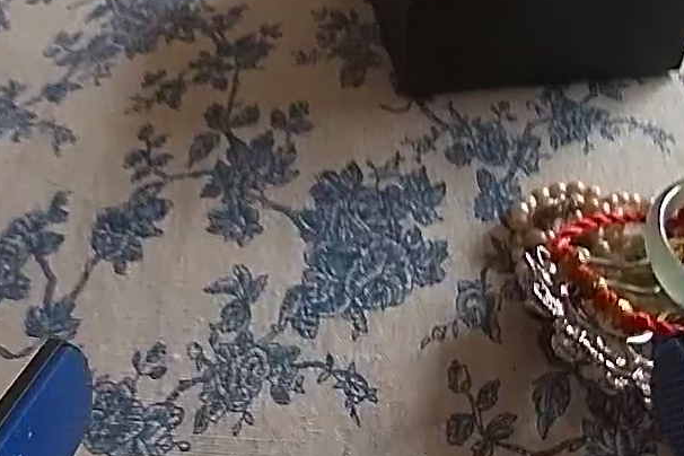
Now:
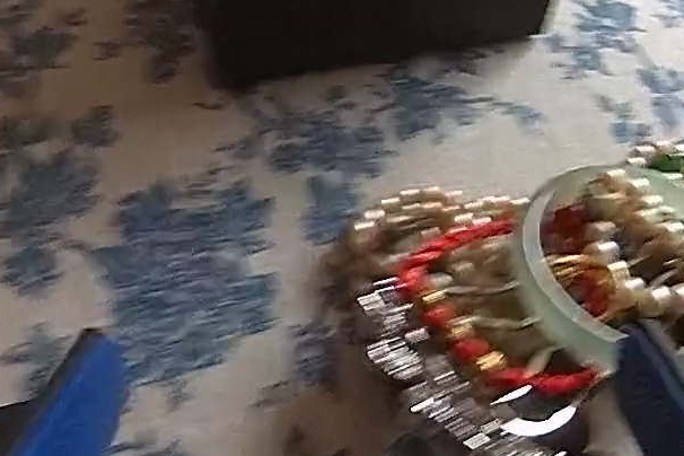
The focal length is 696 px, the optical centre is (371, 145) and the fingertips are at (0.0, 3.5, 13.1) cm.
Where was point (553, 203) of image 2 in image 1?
[679, 199]
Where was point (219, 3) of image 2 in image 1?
[407, 23]
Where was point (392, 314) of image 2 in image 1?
[544, 270]
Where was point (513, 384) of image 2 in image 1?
[641, 326]
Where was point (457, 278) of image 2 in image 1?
[598, 252]
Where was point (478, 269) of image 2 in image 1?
[615, 249]
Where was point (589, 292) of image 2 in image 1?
out of view
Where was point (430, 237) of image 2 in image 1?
[577, 217]
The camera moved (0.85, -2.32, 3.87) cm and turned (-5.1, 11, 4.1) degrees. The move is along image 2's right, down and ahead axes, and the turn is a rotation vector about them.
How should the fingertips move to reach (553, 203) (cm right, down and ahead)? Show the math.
In image 1: (679, 199)
Lens distortion: large, but it mostly cancels out here
Without the rotation = (679, 199) rotated by (5.1, -11, -4.1) degrees = (530, 119)
Shift in y = 119 - 203 = -84 px
Pixels from centre = 119 - 145 = -26 px
Depth = (focal length * move down - pixels from centre * move ahead) / shift = (696 * (-2.32) - (-26) * 3.87) / (-84) = (-1614.72 - (-100.62)) / (-84) = -1514.1 / (-84) = 18.0 cm
Right of the camera = (x - centre x) * depth / focal length = (553 - 371) * 18.0 / 696 = 4.7 cm
Down from the camera = (y - centre y) * depth / focal length = (203 - 145) * 18.0 / 696 = 1.5 cm
Offset = (right, down, depth) - fingertips = (4.7, 1.5, 18.0) - (0.0, 3.5, 13.1) = (4.7, -2.0, 4.9) cm
Is that point where the fingertips would close? no
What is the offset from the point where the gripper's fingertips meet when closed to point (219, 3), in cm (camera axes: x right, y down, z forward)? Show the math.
In image 1: (407, 23)
Lens distortion: small
Without the rotation = (407, 23) rotated by (5.1, -11, -4.1) degrees = (261, -41)
Shift in y = -41 - 3 = -44 px
Pixels from centre = -41 - 145 = -186 px
Depth = (focal length * move down - pixels from centre * move ahead) / shift = (696 * (-2.32) - (-186) * 3.87) / (-44) = (-1614.72 - (-719.82)) / (-44) = -894.9 / (-44) = 20.3 cm
Right of the camera: about -4.6 cm
Down from the camera: about -4.3 cm
Offset = (right, down, depth) - fingertips = (-4.6, -4.3, 20.3) - (0.0, 3.5, 13.1) = (-4.6, -7.8, 7.2) cm
Is that point where the fingertips would close? no
